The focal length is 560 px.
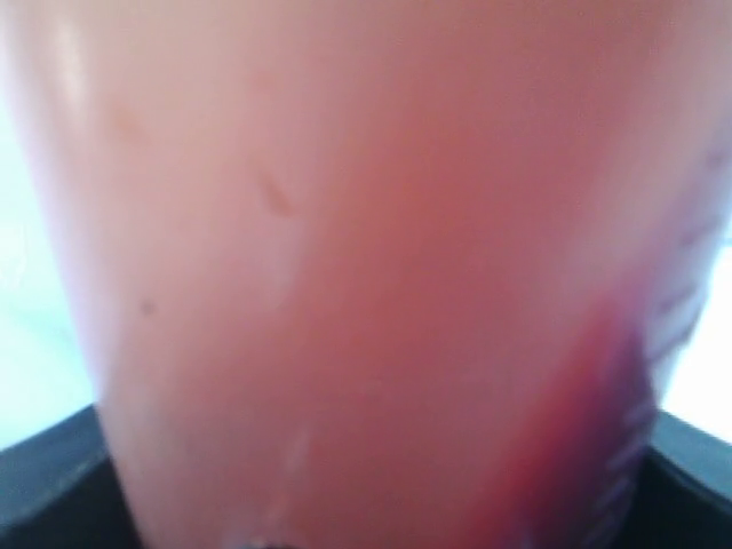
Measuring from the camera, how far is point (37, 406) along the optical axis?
84.7 cm

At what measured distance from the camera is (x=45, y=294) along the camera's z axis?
2.801 feet

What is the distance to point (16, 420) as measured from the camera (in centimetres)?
83.2

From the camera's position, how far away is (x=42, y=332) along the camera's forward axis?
85.2cm

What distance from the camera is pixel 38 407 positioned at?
848 mm

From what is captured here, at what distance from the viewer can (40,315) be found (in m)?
0.850

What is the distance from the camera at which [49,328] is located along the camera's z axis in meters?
0.857

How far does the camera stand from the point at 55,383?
860 millimetres
